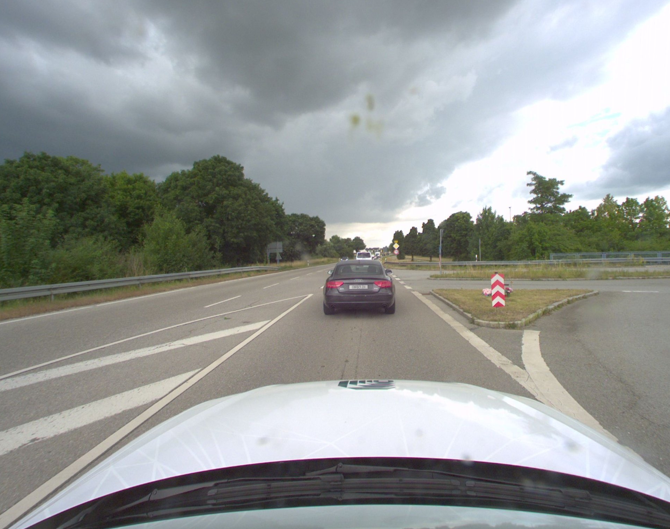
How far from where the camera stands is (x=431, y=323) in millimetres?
7259

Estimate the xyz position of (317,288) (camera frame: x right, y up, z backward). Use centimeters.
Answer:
(-77, -110, -1604)

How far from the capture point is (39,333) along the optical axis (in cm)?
744

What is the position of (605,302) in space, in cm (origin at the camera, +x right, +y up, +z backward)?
(806, -113, -951)

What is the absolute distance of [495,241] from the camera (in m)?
41.9

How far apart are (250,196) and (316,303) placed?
26.0 m

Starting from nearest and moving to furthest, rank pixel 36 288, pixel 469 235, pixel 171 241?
pixel 36 288, pixel 171 241, pixel 469 235

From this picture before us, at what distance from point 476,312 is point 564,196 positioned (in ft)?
111

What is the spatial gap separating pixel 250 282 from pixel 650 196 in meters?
51.2

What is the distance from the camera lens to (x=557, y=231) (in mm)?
30917

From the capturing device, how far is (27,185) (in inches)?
1002

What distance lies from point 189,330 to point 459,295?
8015 millimetres

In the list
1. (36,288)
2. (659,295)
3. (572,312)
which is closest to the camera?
(572,312)

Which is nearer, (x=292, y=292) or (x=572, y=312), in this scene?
(x=572, y=312)

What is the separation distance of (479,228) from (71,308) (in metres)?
50.8

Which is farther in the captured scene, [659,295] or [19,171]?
[19,171]

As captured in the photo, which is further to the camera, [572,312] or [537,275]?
[537,275]

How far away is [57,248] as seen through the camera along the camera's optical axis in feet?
45.5

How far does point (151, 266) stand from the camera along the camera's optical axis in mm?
19689

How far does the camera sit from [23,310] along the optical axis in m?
9.84

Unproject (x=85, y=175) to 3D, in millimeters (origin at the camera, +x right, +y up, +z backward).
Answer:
(-20575, 7389, -29633)

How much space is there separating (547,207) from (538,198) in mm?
1267

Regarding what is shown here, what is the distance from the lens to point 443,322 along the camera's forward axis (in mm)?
7316
